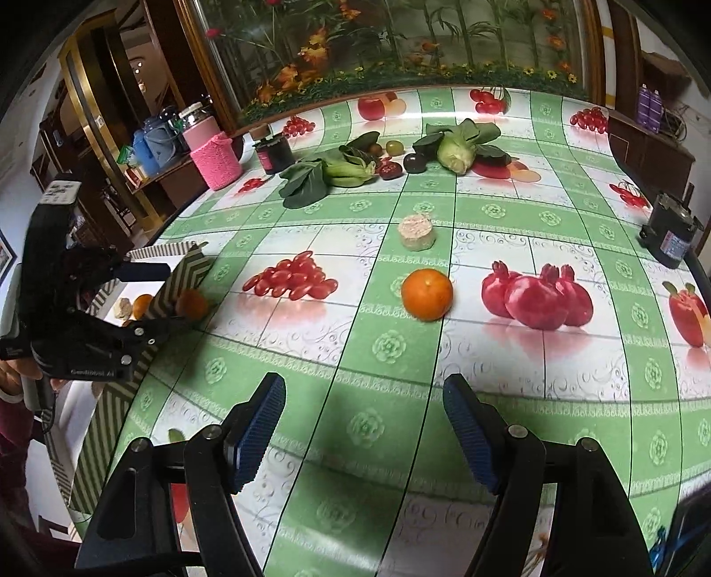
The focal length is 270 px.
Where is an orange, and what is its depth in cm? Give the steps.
Pixel: (425, 291)
Edges: (401, 294), (453, 294)
Apparent size = 453 - 401 = 52 px
Physical size ~ 3.1 cm
Depth = focal length * physical size / apparent size = 270 * 3.1 / 52 = 16.1 cm
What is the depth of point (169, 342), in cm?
21.7
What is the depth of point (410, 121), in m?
0.395
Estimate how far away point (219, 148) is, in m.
0.396
